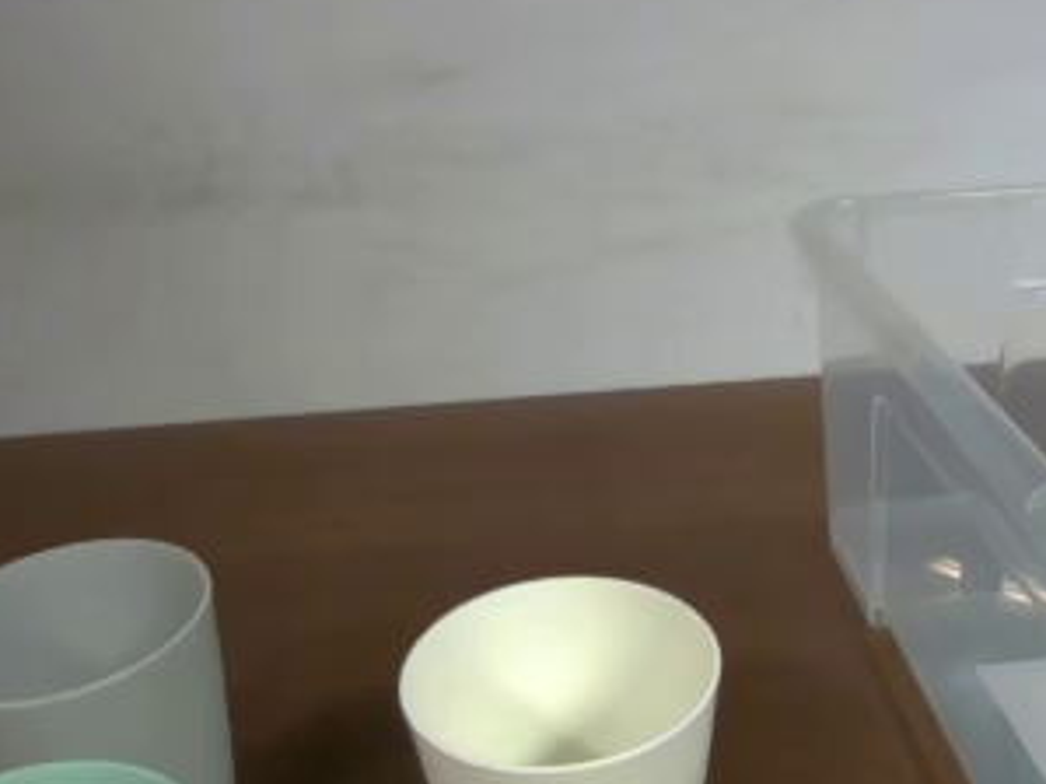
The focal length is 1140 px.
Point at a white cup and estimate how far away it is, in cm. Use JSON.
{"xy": [557, 677], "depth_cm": 31.4}
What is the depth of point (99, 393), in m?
0.61
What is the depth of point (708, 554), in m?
0.48
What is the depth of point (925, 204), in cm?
42.6
